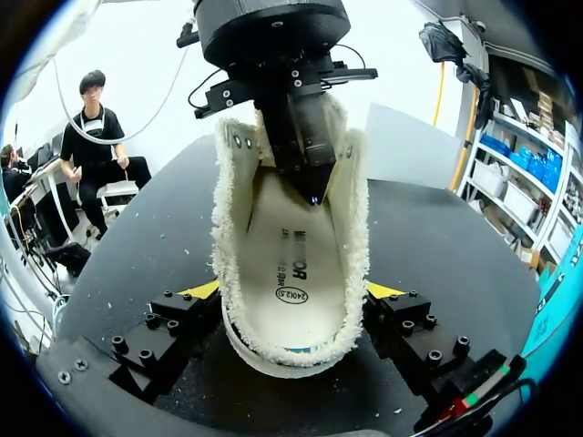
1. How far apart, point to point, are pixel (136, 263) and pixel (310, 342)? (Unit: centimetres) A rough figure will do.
15
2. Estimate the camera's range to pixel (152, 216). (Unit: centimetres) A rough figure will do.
18
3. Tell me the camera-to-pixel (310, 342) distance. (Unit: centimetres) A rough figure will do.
7
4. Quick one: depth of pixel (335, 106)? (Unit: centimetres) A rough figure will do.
12
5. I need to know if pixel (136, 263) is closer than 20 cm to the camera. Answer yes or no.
Yes
